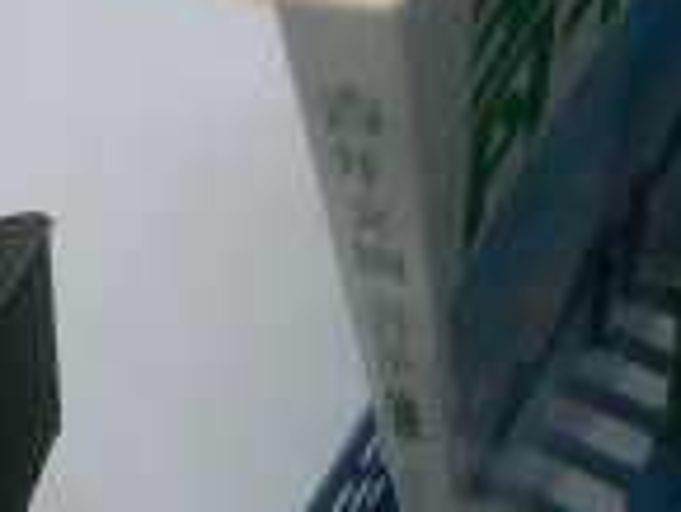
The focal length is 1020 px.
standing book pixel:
547,91
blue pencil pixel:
blue pencil not visible
